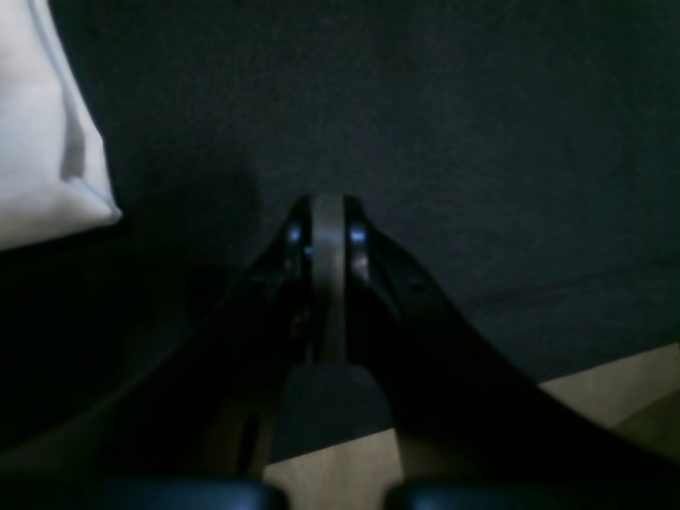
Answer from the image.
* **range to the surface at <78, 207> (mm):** 131
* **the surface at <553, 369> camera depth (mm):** 216
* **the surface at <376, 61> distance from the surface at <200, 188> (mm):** 86
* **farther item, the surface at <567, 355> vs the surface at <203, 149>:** surface at <567, 355>
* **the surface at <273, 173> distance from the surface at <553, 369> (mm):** 184
